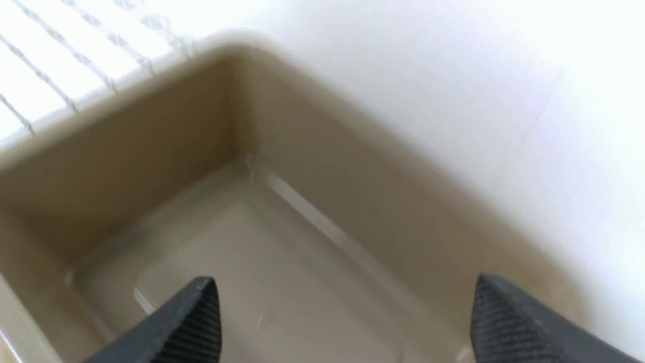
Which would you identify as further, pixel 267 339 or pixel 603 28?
pixel 267 339

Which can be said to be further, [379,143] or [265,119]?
[265,119]

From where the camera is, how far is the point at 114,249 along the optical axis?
33.7 centimetres

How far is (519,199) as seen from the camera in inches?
11.42

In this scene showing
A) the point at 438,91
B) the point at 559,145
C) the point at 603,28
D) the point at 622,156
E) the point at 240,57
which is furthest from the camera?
the point at 240,57

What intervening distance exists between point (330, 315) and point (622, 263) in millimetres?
185

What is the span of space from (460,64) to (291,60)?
0.519ft

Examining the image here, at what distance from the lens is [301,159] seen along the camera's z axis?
35.4 centimetres

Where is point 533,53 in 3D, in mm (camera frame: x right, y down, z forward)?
(104, -70, 236)

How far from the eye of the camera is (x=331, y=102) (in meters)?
0.311

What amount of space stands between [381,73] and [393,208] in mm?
94

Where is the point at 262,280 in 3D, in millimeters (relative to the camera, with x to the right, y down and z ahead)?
(-51, 67, 336)

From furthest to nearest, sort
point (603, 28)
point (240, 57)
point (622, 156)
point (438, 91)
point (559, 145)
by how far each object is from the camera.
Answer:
1. point (240, 57)
2. point (438, 91)
3. point (559, 145)
4. point (622, 156)
5. point (603, 28)

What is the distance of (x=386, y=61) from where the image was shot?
308 mm

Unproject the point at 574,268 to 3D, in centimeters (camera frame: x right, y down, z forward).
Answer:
(15.1, 4.9, 28.7)

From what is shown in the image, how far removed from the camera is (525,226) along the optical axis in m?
0.297

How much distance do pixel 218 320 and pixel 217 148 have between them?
0.901ft

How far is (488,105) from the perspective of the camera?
0.271 m

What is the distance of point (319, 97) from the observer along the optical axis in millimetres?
313

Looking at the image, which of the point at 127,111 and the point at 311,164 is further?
the point at 311,164

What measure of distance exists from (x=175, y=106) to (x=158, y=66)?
0.100 ft

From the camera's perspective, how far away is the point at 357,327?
324mm

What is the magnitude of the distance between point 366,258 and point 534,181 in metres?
0.135
